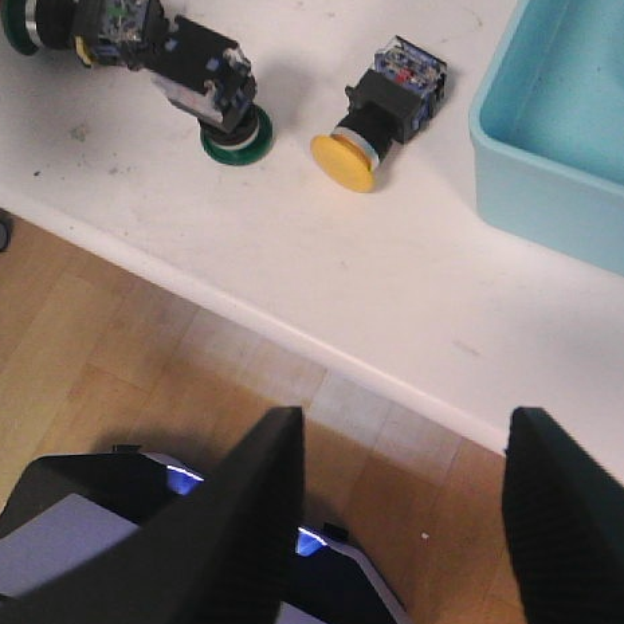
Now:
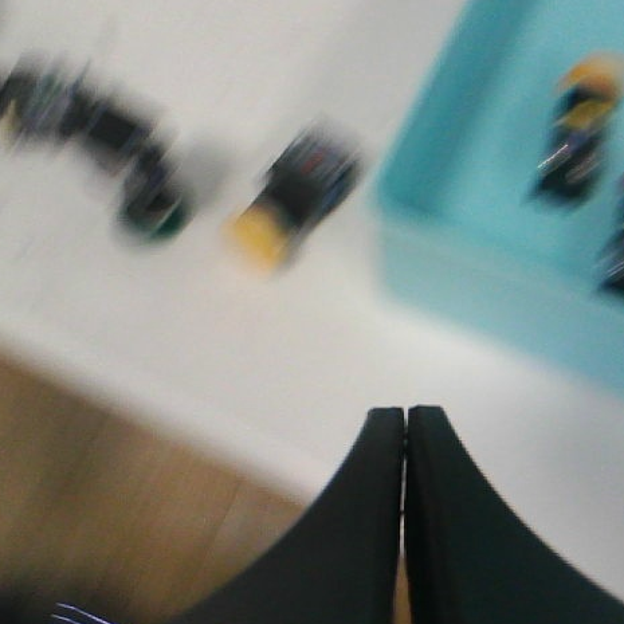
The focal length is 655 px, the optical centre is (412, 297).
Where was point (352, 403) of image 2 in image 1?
[454, 326]
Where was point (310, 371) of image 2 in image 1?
[411, 291]
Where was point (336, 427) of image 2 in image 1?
[437, 350]
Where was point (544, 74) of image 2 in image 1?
out of view
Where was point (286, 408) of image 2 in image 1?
[387, 329]
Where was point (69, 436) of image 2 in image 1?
[166, 328]
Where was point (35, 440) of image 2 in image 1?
[136, 331]
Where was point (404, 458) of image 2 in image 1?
on the gripper
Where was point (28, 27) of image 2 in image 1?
out of view
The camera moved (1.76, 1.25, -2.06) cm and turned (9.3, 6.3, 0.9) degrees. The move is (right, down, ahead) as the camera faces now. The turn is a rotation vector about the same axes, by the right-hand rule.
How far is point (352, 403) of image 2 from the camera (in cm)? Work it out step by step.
In image 1: (454, 326)
Lens distortion: small
With the camera's turn undone = (454, 326) rotated by (-9.3, -6.3, -0.9) degrees = (383, 434)
Disparity in x = 383 - 352 = 31 px
Pixels from centre = 383 - 412 = -29 px
Depth = (focal length * move right - pixels from centre * move ahead) / disparity = (655 * 1.76 - (-29) * (-2.06)) / 31 = (1152.8 - 59.74) / 31 = 1093.06 / 31 = 35.3 cm
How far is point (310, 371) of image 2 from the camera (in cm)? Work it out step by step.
In image 1: (411, 291)
Lens distortion: small
With the camera's turn undone = (411, 291) rotated by (-9.3, -6.3, -0.9) degrees = (339, 399)
Disparity in x = 339 - 310 = 29 px
Pixels from centre = 339 - 412 = -73 px
Depth = (focal length * move right - pixels from centre * move ahead) / disparity = (655 * 1.76 - (-73) * (-2.06)) / 29 = (1152.8 - 150.38) / 29 = 1002.42 / 29 = 34.6 cm
